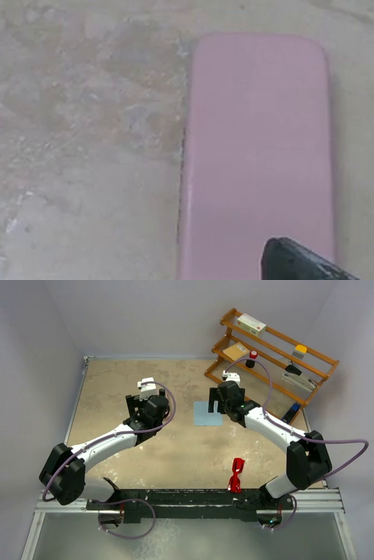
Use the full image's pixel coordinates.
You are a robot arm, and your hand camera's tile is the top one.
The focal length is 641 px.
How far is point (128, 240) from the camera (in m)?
0.321
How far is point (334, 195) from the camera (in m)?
0.293
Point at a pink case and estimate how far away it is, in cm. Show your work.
Pixel: (256, 193)
Edges: (181, 196), (334, 202)
Apparent size = √((334 − 181)² + (202 − 196)²) = 153 px
Physical size ≈ 6.9 cm
Depth = focal length × physical size ÷ apparent size = 641 × 6.9 ÷ 153 = 28.9 cm
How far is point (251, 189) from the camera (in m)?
0.296
